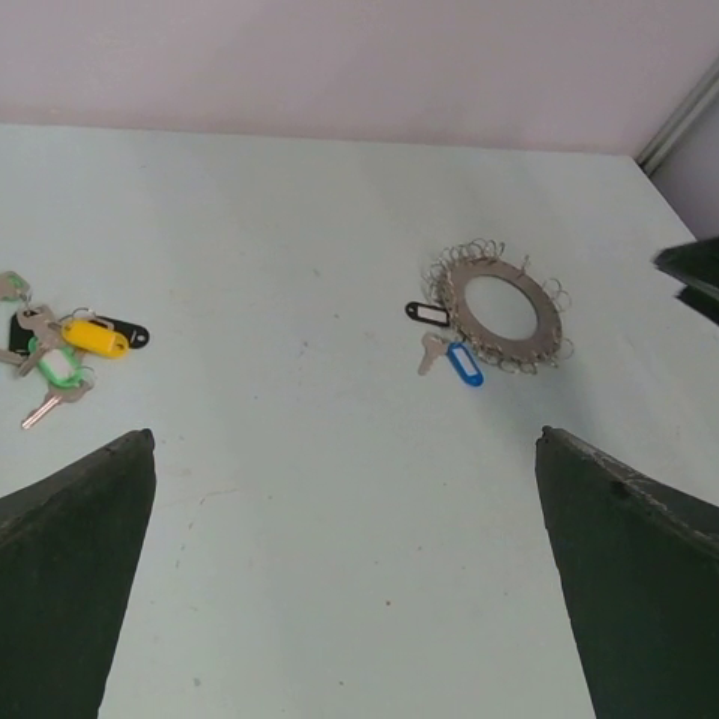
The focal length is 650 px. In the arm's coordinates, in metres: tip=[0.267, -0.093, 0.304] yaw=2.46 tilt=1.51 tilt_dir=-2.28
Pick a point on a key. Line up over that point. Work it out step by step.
Key: pixel (59, 396)
Going straight down, the gripper lands at: (194, 680)
Offset right in the image ~ -0.119 m
Offset up in the image ~ 0.177 m
Image right, in the arm's axes = (cos(yaw), sin(yaw)) = (cos(2.46), sin(2.46)) = (-0.777, 0.630)
Image up, in the arm's axes = (-sin(yaw), cos(yaw)) = (-0.630, -0.777)
Move = offset right * image right + offset up * image up = -0.119 * (-0.777, 0.630) + 0.177 * (-0.630, -0.777) = (-0.019, -0.212) m
New position = tip + move = (0.267, -0.093) + (-0.019, -0.212) = (0.248, -0.305) m
Length of the move = sqrt((-0.019)**2 + (-0.212)**2) = 0.213 m
Lined up to begin with (within 0.02 m)? 0.213 >= 0.02, so no
